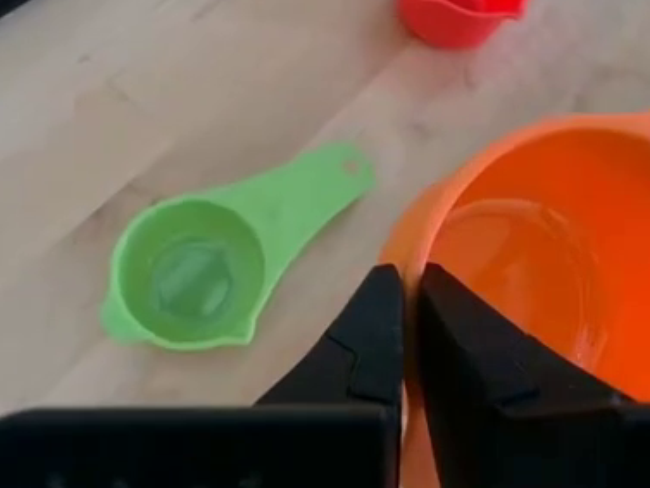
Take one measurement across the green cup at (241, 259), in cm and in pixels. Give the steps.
Real size ≈ 5.7 cm
Edge pixels: (217, 188), (259, 312)
Size in the image = sqrt((259 - 217)^2 + (312 - 188)^2) = 131 px
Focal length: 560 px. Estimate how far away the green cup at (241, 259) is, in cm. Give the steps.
Distance from the camera = focal length * real size / size in the image = 560 * 5.7 / 131 = 24.4 cm
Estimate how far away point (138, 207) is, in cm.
26.4
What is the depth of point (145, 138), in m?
0.276
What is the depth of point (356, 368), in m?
0.064
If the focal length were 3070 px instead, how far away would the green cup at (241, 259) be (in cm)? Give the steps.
Distance from the camera = focal length * real size / size in the image = 3070 * 5.7 / 131 = 133.6 cm
